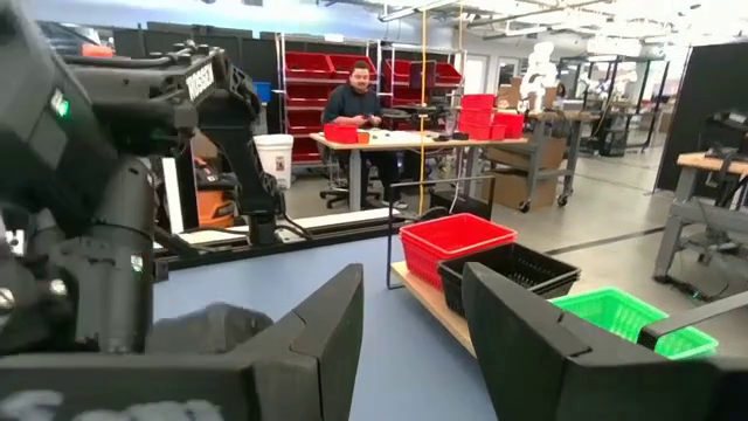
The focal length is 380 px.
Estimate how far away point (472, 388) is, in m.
0.423
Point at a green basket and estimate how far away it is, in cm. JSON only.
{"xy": [611, 309], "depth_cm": 42.9}
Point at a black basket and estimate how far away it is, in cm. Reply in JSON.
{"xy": [533, 269], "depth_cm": 51.8}
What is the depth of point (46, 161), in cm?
15.0
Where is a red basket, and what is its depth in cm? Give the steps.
Position in the image: (445, 234)
Opposite edges: (406, 261), (515, 236)
Span in pixels = √((515 - 406)² + (261 - 236)²) = 112 px
Actual span ≈ 16.4 cm
Depth = focal length · actual span / span in pixels = 380 · 16.4 / 112 = 55.6 cm
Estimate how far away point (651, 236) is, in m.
3.063
